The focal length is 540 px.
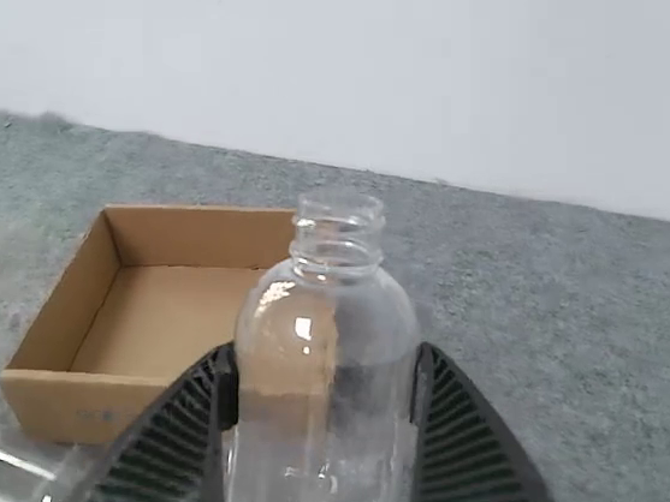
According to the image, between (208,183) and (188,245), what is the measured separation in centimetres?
16.0

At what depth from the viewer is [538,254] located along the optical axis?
47.5 centimetres

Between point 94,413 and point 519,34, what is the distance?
1.416 feet

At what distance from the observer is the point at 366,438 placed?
0.121 m

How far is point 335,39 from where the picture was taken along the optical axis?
0.504 m

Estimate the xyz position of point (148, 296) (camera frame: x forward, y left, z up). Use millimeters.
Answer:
(398, 136, -33)

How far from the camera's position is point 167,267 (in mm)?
422

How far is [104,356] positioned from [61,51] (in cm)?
38.2

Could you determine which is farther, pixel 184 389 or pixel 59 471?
pixel 59 471

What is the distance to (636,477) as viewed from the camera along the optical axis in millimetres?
326

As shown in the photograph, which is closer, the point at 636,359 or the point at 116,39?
the point at 636,359

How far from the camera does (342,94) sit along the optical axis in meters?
0.538

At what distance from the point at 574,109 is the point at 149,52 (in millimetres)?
418

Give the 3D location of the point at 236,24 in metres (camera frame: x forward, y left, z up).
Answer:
(0.516, 0.093, 0.214)

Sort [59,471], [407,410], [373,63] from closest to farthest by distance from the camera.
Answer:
[407,410] < [59,471] < [373,63]

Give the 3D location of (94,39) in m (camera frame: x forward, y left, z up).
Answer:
(0.561, 0.245, 0.217)

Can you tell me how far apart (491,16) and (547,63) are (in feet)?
0.215

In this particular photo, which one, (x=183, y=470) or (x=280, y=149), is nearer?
(x=183, y=470)

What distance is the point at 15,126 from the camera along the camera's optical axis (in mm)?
630

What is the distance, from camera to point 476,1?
0.456m

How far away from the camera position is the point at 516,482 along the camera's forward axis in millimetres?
83

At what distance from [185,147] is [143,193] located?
96mm

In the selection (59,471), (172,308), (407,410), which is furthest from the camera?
(172,308)
